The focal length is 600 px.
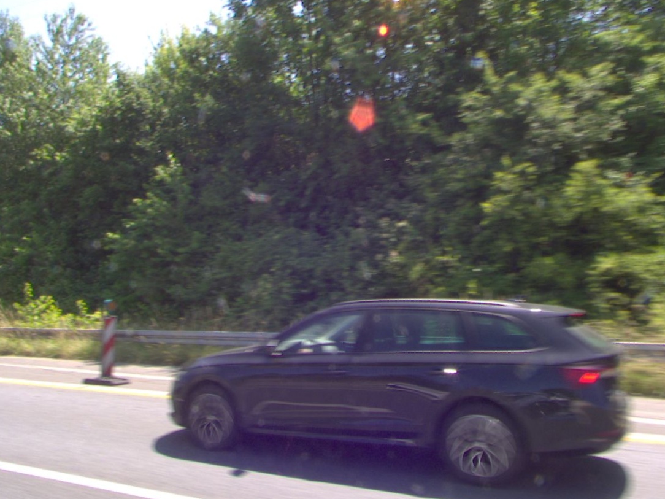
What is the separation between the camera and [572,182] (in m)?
12.4

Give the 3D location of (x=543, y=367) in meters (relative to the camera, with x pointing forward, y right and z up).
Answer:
(4.62, 1.62, -0.87)

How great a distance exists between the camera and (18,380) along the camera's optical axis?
1095 centimetres

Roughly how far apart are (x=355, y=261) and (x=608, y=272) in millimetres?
6460

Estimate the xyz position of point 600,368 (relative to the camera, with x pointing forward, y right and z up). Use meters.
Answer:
(4.51, 2.00, -0.85)

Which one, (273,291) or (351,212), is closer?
(273,291)

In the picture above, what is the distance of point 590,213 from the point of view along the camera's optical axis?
12.8 metres

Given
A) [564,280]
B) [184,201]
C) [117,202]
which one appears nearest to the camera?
[564,280]

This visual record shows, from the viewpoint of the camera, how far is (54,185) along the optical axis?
25.5 m

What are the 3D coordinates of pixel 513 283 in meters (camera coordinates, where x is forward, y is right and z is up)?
(12.84, 3.82, -0.71)

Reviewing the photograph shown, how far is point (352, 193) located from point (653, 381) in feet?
48.4

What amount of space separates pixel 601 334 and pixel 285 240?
1231 centimetres

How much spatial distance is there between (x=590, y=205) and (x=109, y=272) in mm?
15107

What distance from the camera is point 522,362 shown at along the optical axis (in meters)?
4.68

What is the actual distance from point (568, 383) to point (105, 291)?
20.7 meters

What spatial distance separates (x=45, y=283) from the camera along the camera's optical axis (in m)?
23.3

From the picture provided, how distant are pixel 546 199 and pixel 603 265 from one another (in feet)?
8.12

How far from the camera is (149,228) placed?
2023 centimetres

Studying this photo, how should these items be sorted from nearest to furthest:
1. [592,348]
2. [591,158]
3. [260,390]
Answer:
[592,348] → [260,390] → [591,158]

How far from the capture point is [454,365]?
4.97 metres

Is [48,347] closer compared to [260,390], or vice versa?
[260,390]

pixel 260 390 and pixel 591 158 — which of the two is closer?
pixel 260 390

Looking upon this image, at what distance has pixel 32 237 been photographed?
26083 millimetres
